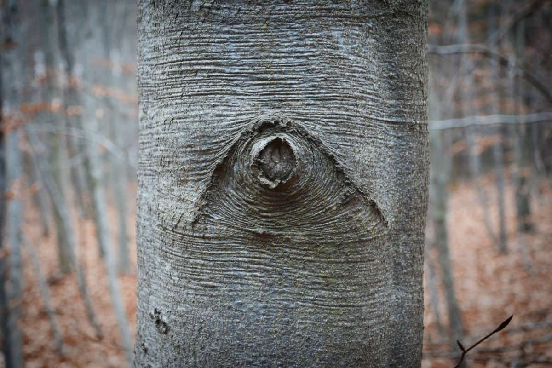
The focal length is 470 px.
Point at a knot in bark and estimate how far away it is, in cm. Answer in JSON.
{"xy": [273, 161], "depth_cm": 40.8}
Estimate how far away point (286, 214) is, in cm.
41.1
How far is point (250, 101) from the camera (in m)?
0.410
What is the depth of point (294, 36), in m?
0.408
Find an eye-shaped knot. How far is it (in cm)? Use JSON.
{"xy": [286, 189], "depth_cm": 40.6}
